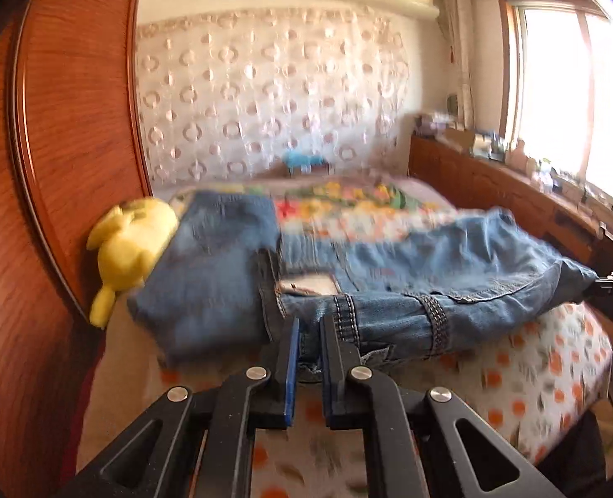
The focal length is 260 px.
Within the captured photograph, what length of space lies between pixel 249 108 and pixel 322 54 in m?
0.71

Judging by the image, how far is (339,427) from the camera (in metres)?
0.06

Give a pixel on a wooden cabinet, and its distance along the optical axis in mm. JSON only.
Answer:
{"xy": [503, 194], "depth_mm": 1247}

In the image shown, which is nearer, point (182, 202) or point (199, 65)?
point (182, 202)

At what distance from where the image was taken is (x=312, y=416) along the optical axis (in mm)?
178

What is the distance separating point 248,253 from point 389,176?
1493mm

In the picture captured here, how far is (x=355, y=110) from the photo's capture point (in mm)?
1859

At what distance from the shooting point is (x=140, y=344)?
0.44 metres

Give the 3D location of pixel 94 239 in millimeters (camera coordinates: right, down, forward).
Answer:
(-564, -35, 510)

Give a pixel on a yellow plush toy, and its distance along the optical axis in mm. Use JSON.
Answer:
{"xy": [128, 244], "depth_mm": 519}

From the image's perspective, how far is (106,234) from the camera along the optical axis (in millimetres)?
507

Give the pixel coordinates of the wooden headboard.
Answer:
[66, 190]

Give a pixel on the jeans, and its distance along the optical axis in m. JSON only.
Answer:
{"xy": [216, 273], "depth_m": 0.245}

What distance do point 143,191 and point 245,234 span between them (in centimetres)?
96.7

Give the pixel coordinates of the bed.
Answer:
[524,382]

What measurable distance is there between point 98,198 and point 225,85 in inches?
55.82

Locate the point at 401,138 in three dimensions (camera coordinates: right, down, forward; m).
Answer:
(0.845, -0.999, 2.039)

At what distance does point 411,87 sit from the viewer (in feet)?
5.94

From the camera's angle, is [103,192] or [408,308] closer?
[408,308]

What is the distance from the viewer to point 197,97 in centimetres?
155.1

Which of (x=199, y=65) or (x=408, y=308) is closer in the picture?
(x=408, y=308)

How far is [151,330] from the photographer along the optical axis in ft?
0.67
